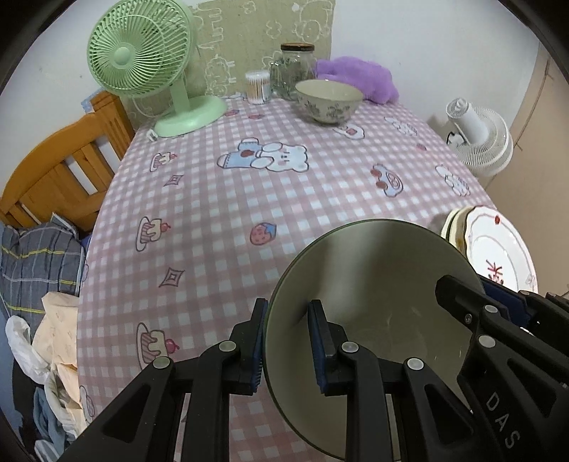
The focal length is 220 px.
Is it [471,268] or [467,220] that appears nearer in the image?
[471,268]

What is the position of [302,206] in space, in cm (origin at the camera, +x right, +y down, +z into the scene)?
(1.9, -5.0, 25.5)

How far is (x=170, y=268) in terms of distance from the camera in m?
0.215

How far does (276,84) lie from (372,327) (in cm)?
48.6

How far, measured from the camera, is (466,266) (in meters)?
0.094

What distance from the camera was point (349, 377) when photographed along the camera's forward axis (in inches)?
2.55

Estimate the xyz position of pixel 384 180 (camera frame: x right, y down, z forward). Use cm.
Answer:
(14.0, -9.9, 28.3)

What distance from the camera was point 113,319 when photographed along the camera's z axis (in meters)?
0.182

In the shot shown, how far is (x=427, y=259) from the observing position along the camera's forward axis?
0.112 metres

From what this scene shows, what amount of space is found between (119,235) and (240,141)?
0.239m

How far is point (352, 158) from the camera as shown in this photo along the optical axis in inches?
11.98

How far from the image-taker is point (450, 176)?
30.1 cm

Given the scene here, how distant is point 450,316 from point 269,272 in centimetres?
16.4

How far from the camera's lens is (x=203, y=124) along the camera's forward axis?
36.1 centimetres

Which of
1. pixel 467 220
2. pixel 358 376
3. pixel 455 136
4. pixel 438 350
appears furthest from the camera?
pixel 455 136

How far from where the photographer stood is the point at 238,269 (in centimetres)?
21.6

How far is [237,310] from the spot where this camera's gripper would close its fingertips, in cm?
8.3

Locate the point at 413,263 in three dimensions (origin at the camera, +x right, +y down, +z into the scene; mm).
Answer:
(77, 9, 118)

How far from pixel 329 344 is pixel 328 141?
13.06 inches

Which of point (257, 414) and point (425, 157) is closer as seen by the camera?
point (257, 414)

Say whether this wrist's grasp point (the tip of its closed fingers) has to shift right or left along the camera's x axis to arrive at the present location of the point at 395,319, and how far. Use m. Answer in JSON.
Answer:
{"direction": "right", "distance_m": 0.075}

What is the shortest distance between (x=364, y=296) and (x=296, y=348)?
5.7 centimetres

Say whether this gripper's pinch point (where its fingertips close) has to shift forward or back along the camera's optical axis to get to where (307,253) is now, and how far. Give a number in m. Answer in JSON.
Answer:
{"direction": "back", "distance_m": 0.023}

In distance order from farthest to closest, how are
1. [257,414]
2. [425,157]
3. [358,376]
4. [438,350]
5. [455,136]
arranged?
[455,136] > [425,157] > [257,414] > [438,350] > [358,376]

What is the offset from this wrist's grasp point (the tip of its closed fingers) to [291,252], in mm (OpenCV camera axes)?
(5, -31, 95)

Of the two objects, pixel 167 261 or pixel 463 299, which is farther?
pixel 167 261

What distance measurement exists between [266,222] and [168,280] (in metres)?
0.127
